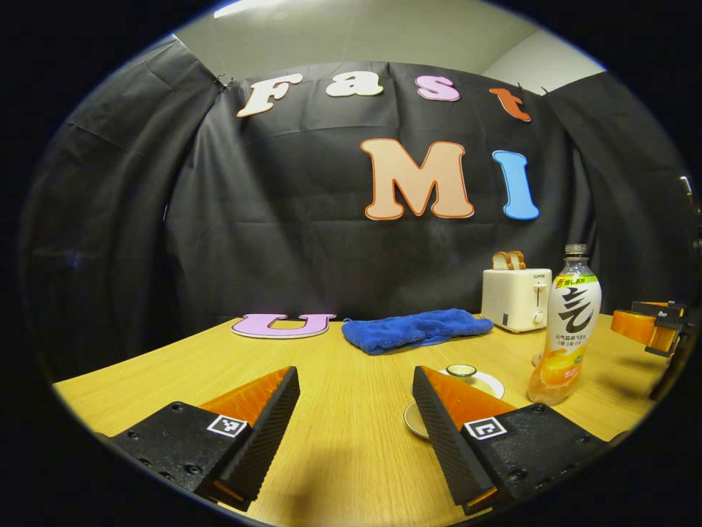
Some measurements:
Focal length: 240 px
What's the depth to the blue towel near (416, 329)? About 45.3 centimetres
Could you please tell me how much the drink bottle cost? Sorry, the photo can't show that.
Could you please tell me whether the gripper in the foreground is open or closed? The gripper is open, with a clear gap between its two fingers.
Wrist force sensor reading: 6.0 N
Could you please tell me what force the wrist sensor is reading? The wrist force sensor is reading 6.0 N.
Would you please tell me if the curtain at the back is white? No, the curtain at the back is black.
